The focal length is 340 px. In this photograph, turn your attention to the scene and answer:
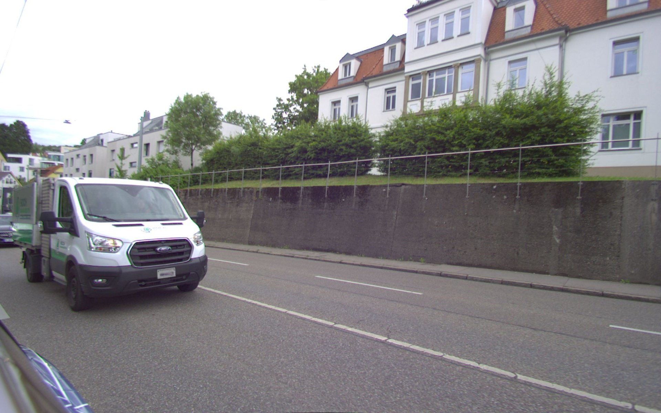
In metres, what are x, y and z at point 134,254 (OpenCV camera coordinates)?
(-3.50, 0.87, 6.28)

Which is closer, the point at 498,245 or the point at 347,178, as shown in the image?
the point at 498,245

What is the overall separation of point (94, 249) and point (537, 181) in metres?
11.2

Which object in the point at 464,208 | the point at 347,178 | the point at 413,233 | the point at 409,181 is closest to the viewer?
the point at 464,208

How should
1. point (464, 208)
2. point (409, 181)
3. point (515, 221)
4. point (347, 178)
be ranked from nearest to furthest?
point (515, 221) → point (464, 208) → point (409, 181) → point (347, 178)

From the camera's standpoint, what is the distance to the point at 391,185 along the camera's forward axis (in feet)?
43.1

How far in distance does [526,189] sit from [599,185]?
5.52 feet

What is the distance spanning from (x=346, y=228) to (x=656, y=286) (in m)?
9.25

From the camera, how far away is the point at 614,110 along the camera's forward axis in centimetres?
1594

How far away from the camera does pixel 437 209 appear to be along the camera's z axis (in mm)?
11827

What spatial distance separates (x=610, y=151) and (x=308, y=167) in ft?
47.7

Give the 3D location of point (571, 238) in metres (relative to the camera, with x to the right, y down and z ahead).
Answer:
(6.60, 0.86, 9.21)

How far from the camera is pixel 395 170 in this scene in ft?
53.4

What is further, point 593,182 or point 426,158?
point 426,158

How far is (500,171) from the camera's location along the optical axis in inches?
523

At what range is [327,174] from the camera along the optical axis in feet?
60.0

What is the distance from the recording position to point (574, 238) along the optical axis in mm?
9156

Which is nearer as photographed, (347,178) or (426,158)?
(426,158)

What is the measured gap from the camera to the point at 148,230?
638 cm

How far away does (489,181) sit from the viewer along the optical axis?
12.6 metres

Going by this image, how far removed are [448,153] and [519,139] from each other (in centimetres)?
259

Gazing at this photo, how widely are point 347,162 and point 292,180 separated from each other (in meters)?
4.16

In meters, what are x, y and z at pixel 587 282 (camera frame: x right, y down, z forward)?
(6.45, 1.85, 8.45)
